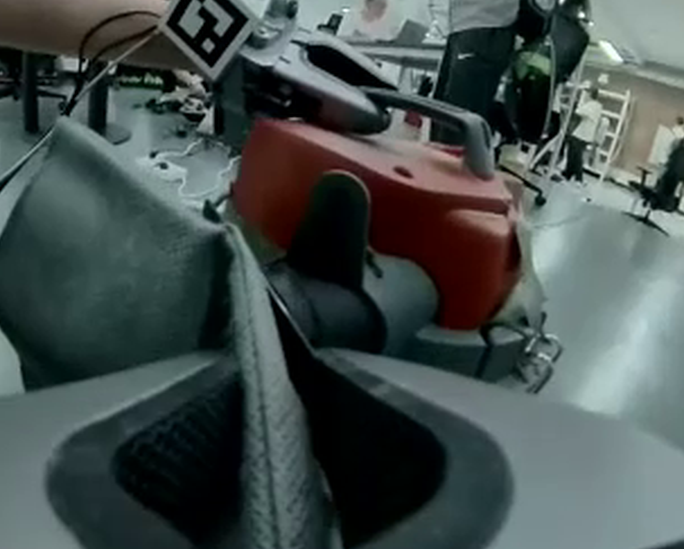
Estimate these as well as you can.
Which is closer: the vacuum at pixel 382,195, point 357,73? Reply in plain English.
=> Of the vacuum at pixel 382,195 and point 357,73, the lower depth value goes to the vacuum at pixel 382,195.
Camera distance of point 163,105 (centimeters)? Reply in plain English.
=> From the lens, point 163,105 is about 215.6 cm away.
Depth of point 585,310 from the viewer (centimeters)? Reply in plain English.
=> Point 585,310 is at a depth of 104.9 cm.
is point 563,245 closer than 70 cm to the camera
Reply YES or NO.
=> NO
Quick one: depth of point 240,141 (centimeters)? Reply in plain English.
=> Looking through the camera, point 240,141 is about 27.7 cm away.
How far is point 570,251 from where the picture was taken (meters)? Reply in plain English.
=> The z-distance from the camera to point 570,251 is 1.466 m.
